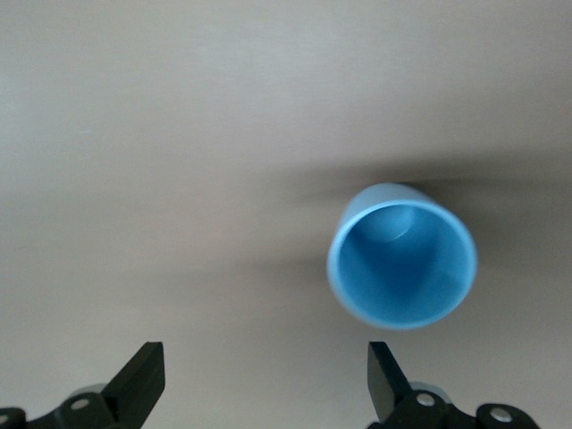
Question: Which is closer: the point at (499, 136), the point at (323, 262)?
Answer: the point at (499, 136)

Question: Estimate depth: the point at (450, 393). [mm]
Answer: 332 millimeters

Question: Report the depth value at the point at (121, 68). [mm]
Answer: 285 millimeters

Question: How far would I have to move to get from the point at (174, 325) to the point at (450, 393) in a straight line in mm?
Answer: 281 millimeters

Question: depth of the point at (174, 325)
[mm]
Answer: 355 millimeters

